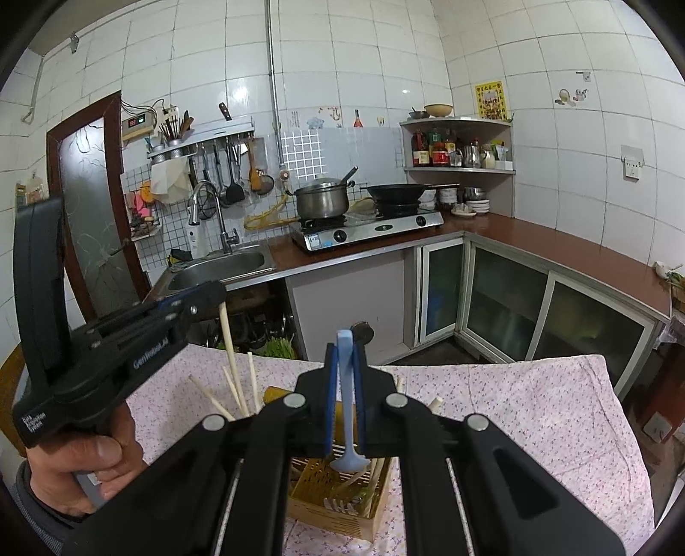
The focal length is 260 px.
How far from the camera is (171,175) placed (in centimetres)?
102.3

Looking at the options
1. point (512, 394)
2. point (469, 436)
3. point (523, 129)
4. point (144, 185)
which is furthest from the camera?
point (523, 129)

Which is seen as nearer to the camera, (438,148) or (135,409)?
(135,409)

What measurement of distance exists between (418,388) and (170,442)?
1.457ft

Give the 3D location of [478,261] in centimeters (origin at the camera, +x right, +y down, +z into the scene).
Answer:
(71.9, -10.2, 126.2)

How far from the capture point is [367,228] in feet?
3.72

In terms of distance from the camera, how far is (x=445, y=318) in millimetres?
1457

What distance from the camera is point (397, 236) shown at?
1191 millimetres

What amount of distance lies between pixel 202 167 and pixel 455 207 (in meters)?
1.57

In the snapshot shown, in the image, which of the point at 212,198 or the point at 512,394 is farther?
the point at 212,198

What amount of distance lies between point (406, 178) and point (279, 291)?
47.14 inches

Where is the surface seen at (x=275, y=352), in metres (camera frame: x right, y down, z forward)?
(-0.317, 0.338, 1.191)

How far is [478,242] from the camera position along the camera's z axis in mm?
1184

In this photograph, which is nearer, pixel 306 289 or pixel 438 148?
pixel 306 289

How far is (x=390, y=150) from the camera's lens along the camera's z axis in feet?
5.20

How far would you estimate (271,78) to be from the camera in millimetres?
1136

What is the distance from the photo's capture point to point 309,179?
1450 millimetres

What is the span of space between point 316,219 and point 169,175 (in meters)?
0.79

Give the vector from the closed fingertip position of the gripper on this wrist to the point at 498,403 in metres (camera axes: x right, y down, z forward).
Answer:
(0.254, 0.164, 0.213)

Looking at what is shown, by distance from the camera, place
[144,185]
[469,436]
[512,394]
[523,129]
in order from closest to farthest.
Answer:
[469,436] < [512,394] < [144,185] < [523,129]

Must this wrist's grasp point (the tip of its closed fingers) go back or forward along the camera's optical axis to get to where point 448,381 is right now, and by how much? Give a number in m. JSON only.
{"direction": "forward", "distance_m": 0.281}

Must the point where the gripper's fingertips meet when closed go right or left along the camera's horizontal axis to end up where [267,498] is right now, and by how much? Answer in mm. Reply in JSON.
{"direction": "left", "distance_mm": 18}

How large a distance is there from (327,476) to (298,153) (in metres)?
1.50

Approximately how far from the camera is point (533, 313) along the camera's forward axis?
97.5cm

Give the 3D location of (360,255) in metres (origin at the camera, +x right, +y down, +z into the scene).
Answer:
(0.070, -0.103, 1.064)

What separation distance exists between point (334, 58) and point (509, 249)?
4.931 feet

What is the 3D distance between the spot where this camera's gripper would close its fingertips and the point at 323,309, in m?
1.03
